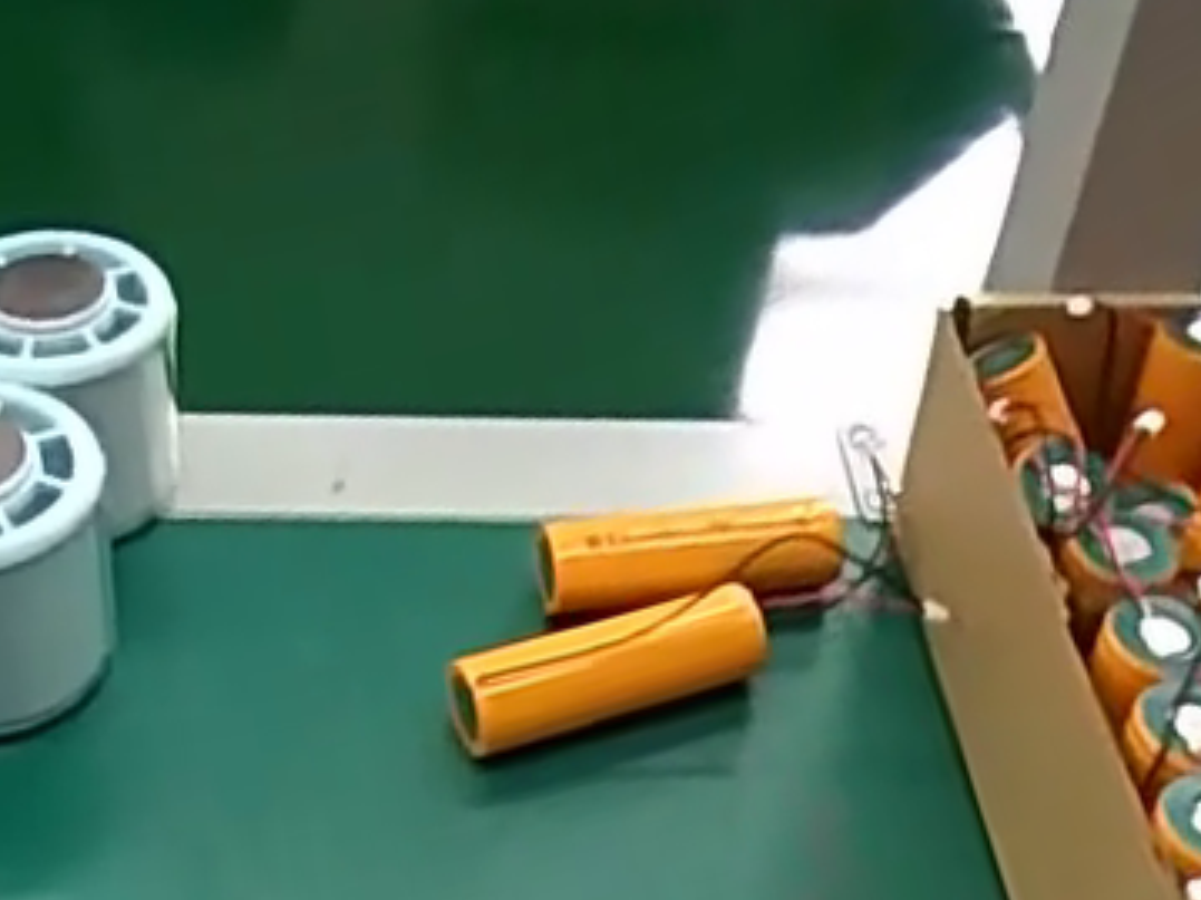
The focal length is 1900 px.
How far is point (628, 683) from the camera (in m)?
0.417
